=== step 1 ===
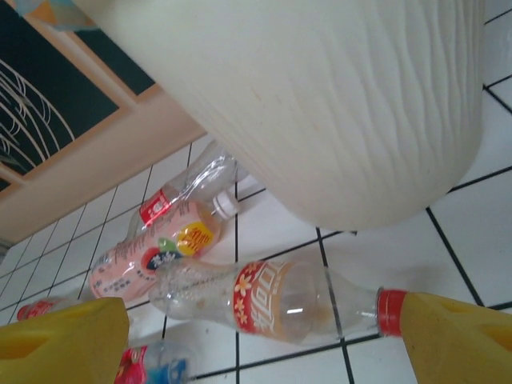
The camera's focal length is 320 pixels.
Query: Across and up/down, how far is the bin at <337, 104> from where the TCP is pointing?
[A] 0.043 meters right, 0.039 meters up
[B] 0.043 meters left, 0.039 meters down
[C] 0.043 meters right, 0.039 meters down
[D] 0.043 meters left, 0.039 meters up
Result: A
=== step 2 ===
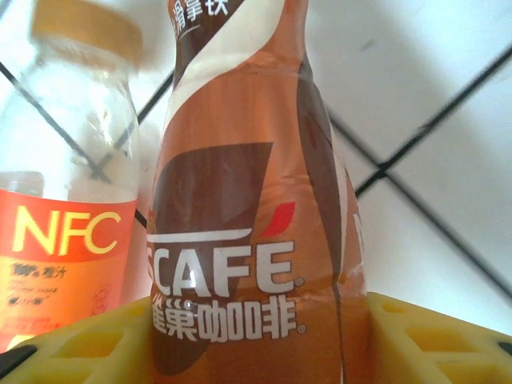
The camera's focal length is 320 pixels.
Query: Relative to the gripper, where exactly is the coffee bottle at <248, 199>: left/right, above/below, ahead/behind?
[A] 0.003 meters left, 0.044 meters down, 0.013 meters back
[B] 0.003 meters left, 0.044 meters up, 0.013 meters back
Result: B
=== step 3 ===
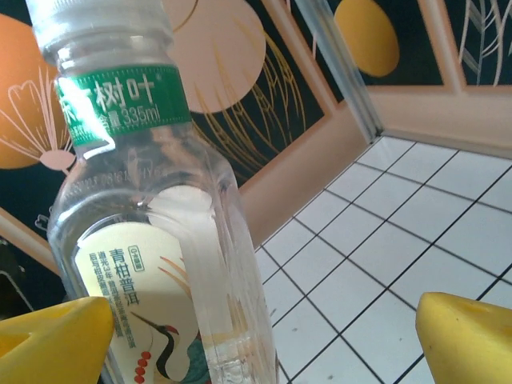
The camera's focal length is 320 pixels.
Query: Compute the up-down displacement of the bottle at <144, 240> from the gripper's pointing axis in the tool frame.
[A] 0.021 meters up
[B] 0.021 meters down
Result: A
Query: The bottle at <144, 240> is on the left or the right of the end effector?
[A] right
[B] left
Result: B
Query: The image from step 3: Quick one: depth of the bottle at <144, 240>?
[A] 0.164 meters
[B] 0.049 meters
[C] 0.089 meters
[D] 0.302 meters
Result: C
